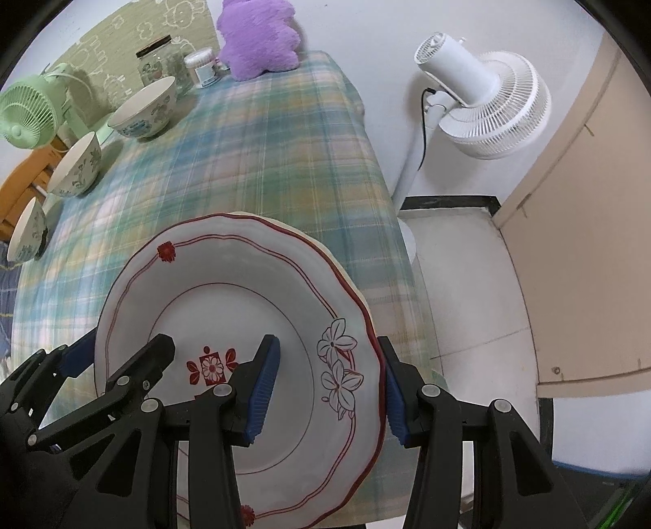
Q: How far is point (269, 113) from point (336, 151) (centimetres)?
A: 12.5 centimetres
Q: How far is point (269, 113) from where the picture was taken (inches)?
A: 10.7 inches
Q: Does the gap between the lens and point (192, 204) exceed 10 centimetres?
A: yes
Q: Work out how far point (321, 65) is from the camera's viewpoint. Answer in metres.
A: 0.327 metres
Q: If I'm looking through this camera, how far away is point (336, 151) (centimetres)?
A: 23.7 centimetres
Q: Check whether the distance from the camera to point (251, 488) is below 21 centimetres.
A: yes
